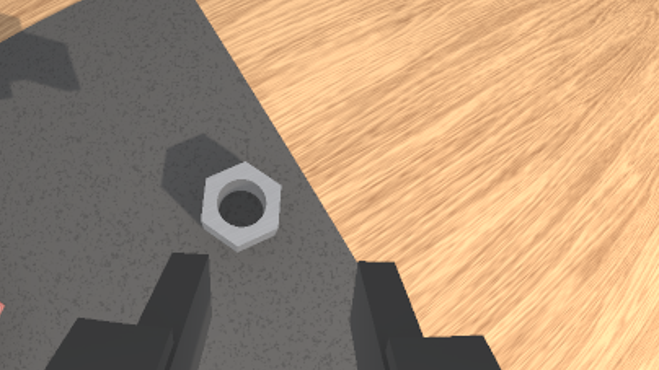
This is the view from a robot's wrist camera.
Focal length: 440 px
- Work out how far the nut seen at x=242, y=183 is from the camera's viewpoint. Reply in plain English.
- The camera depth at the nut seen at x=242, y=183 is 22.6 cm.
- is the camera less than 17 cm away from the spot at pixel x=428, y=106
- No.
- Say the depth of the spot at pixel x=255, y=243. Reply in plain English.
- The camera depth at the spot at pixel x=255, y=243 is 22.9 cm.
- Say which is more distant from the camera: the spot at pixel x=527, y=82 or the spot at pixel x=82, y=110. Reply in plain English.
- Between the spot at pixel x=527, y=82 and the spot at pixel x=82, y=110, the object deeper in the scene is the spot at pixel x=527, y=82.
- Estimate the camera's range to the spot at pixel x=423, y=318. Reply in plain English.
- The spot at pixel x=423, y=318 has a depth from the camera of 24.0 cm.
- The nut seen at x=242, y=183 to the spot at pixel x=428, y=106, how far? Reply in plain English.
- distance from the nut seen at x=242, y=183 to the spot at pixel x=428, y=106 is roughly 13.4 cm
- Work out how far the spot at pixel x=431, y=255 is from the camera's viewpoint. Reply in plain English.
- Seen from the camera, the spot at pixel x=431, y=255 lies at a depth of 25.2 cm.
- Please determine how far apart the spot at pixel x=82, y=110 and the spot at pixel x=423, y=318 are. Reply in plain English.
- The estimated distance from the spot at pixel x=423, y=318 to the spot at pixel x=82, y=110 is 23.6 cm.
